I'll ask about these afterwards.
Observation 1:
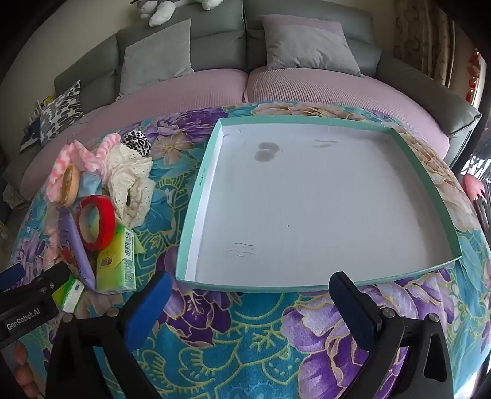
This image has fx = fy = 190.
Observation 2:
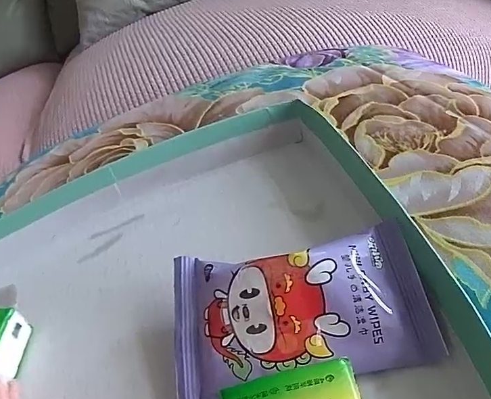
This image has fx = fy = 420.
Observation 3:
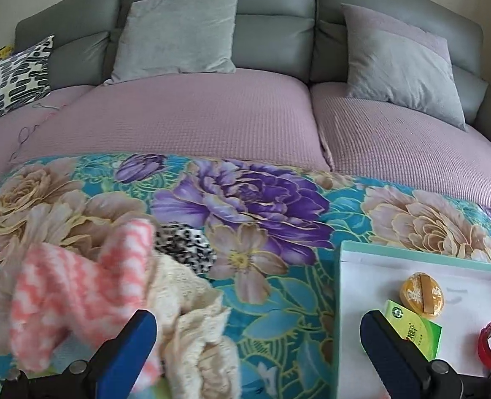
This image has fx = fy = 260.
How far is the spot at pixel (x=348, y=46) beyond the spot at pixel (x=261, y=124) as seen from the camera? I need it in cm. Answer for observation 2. approx. 18.7 cm
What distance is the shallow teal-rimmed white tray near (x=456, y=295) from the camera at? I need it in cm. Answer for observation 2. approx. 13.6 cm
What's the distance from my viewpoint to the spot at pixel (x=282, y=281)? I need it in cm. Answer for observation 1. approx. 15.1 cm
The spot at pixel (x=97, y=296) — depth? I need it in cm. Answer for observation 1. approx. 14.7 cm
